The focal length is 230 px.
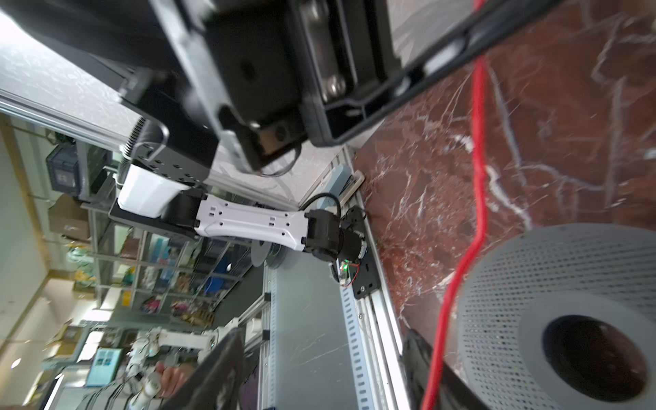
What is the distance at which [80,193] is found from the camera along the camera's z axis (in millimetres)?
2214

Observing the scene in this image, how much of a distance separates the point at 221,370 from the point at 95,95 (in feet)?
2.43

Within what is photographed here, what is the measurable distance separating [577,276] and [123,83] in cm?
37.0

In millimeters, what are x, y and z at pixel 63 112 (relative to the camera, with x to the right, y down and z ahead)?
(-619, -215, 558)

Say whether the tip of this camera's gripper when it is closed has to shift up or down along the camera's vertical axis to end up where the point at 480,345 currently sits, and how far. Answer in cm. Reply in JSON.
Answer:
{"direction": "down", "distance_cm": 8.4}

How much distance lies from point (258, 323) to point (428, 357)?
2.935 ft

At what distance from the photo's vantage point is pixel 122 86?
147 mm

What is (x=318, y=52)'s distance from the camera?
2.99 inches

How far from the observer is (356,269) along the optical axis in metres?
0.51

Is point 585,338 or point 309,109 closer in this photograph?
point 309,109

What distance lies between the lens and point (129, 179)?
0.25 meters

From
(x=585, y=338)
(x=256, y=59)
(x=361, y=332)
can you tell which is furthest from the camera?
(x=361, y=332)

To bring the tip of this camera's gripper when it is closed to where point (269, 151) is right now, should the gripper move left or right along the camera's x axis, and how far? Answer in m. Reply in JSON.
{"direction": "left", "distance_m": 0.019}

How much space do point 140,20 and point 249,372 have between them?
1.03 meters

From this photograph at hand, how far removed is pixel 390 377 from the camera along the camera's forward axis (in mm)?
380

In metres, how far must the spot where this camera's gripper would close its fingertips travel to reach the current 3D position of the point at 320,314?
0.52

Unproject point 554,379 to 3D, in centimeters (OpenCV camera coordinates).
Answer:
(19.5, 13.4, 19.1)

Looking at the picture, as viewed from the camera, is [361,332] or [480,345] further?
[361,332]

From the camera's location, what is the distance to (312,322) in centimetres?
58.9

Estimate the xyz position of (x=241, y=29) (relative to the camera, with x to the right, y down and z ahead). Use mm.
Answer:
(-25, -53, 73)

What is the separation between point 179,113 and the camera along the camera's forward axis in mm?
171

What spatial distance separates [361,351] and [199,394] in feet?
1.46

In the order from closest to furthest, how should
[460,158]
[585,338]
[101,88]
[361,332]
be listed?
[585,338] → [460,158] → [361,332] → [101,88]

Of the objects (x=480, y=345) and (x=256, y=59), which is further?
(x=480, y=345)

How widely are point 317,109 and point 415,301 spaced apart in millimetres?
381

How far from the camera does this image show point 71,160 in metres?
2.00

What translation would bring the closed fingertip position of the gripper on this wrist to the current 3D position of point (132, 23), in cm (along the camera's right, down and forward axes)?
(-8.6, -13.0, 1.3)
